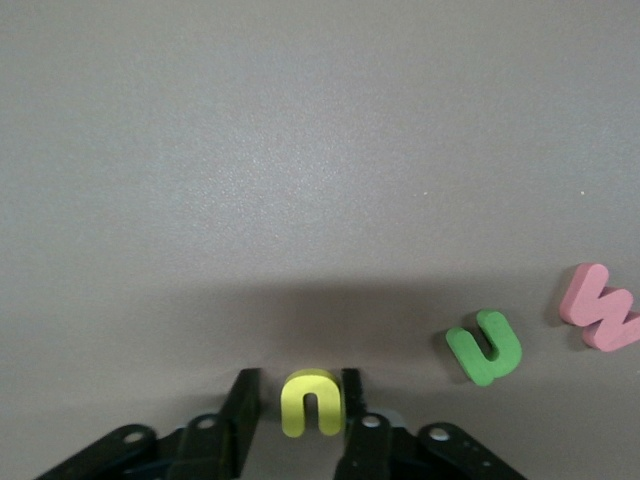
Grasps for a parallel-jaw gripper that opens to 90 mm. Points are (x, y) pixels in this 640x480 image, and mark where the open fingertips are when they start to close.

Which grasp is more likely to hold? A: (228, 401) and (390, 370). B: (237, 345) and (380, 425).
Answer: A

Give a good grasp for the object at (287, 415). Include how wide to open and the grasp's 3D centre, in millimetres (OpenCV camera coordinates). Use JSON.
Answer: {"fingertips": [[257, 399], [365, 399]], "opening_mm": 44, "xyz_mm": [-5, 62, 155]}

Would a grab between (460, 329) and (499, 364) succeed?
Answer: No

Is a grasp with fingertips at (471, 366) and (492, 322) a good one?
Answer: No

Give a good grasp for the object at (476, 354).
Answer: [[432, 374], [532, 316]]

